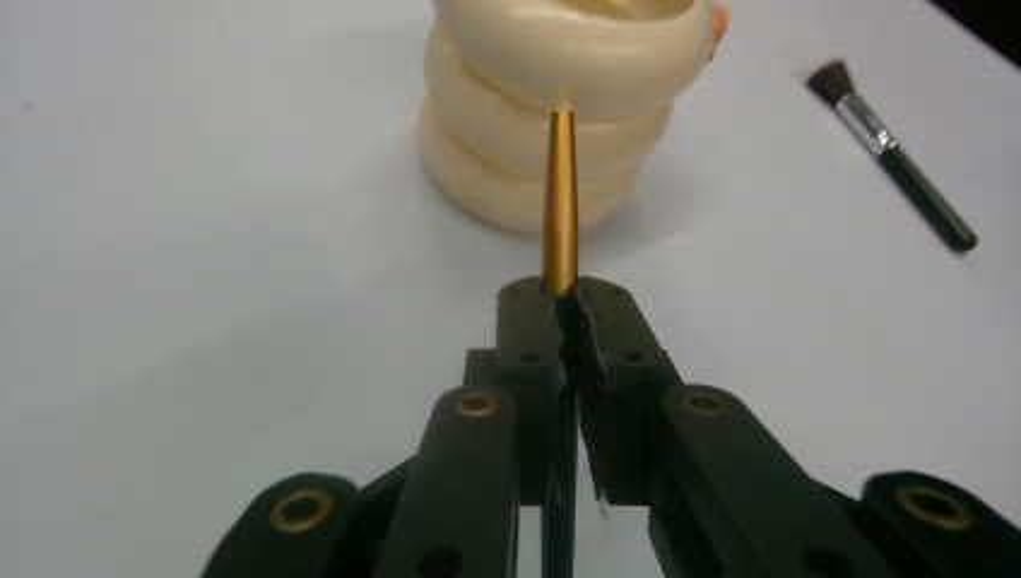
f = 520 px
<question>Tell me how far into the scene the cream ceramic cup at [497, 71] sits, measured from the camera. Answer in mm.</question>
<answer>167 millimetres</answer>
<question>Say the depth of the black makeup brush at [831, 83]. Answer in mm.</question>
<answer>337 millimetres</answer>
